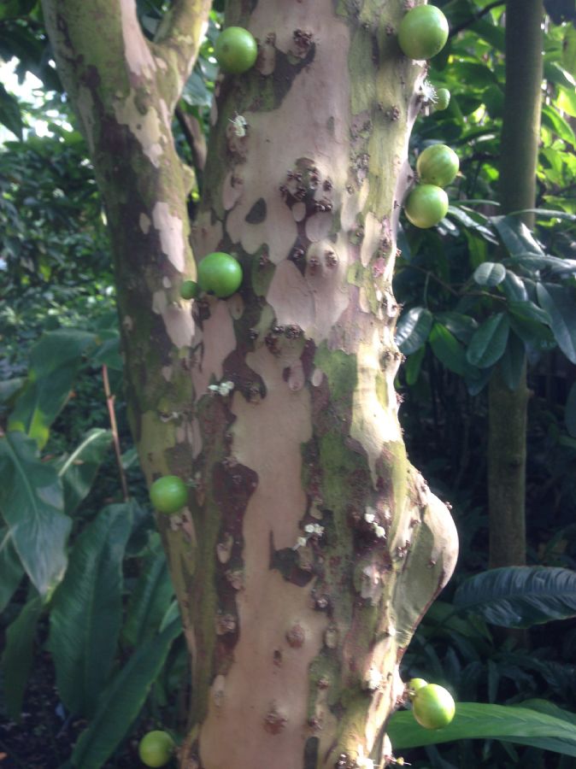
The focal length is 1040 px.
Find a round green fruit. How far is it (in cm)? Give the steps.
Location: (423, 32)
Endpoints: (410, 58), (435, 6)
Apparent size = sqrt((435 - 410)^2 + (58 - 6)^2) = 58 px
True size ≈ 2.6 cm
Depth = focal length * true size / apparent size = 1040 * 2.6 / 58 = 46.6 cm
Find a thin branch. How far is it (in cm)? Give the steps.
Location: (115, 432)
Endpoints: (103, 366), (126, 501)
Apparent size = sqrt((126 - 103)^2 + (501 - 366)^2) = 137 px
True size ≈ 14.2 cm
Depth = focal length * true size / apparent size = 1040 * 14.2 / 137 = 107.8 cm
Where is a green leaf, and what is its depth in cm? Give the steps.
Location: (89, 610)
Endpoints: (72, 711), (109, 506)
Apparent size = sqrt((109 - 72)^2 + (711 - 506)^2) = 208 px
True size ≈ 17.7 cm
Depth = focal length * true size / apparent size = 1040 * 17.7 / 208 = 88.5 cm
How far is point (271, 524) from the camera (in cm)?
46.8
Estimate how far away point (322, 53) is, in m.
0.472
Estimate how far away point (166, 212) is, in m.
0.634
